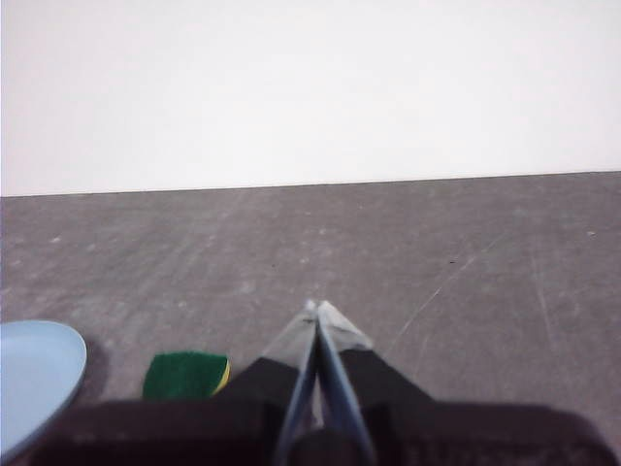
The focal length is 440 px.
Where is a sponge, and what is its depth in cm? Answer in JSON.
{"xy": [186, 374], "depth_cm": 35.6}
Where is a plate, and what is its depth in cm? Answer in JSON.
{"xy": [44, 353], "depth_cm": 43.5}
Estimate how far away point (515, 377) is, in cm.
36.9
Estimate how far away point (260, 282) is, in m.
0.53
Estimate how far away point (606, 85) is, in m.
0.68
